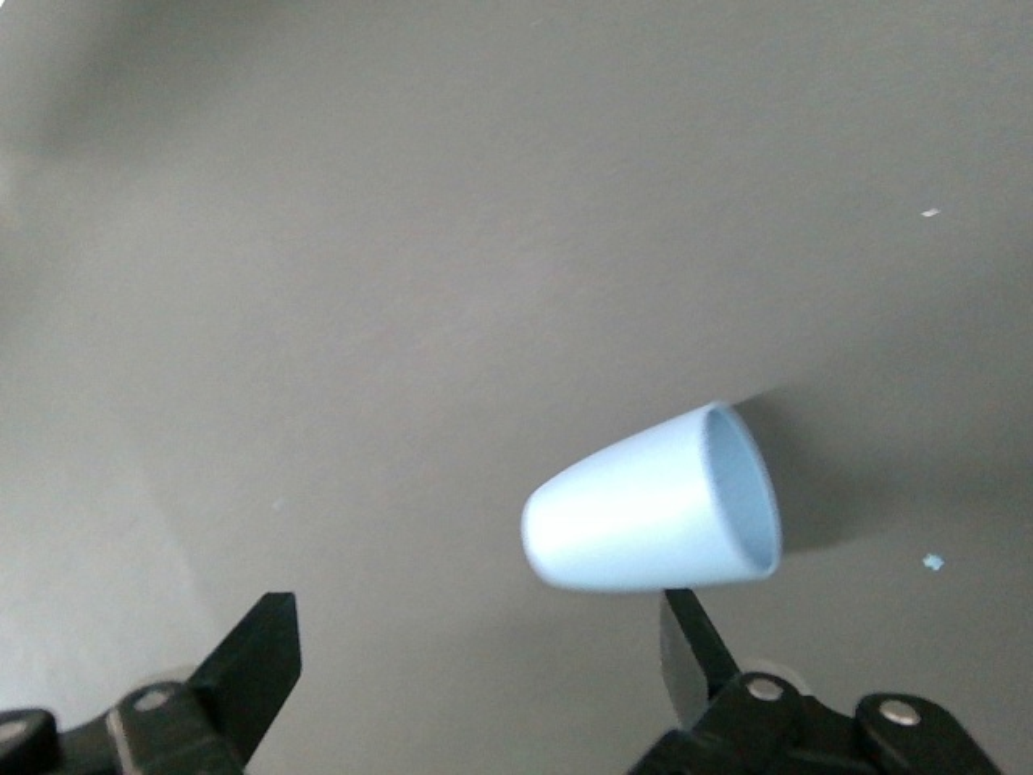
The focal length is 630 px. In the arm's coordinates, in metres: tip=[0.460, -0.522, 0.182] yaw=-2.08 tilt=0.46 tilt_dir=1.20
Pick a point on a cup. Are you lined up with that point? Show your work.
Cup: pixel (669, 509)
Going straight down, the gripper lands at: (621, 498)
Offset right in the picture ≈ 0.023 m
Offset up in the picture ≈ 0.000 m
Picture right, in the arm's axes = (cos(yaw), sin(yaw)) = (cos(-2.08), sin(-2.08)) = (-0.487, -0.873)
Picture up, in the arm's axes = (-sin(yaw), cos(yaw)) = (0.873, -0.487)
Move = offset right × picture right + offset up × picture up = 0.023 × (-0.487, -0.873) + 0.000 × (0.873, -0.487) = (-0.011, -0.020) m
New position = tip + move = (0.460, -0.522) + (-0.011, -0.020) = (0.449, -0.542) m
Length of the move = √((-0.011)² + (-0.020)²) = 0.023 m
Lined up (within 0.02 m)? 0.023 ≥ 0.02, so no
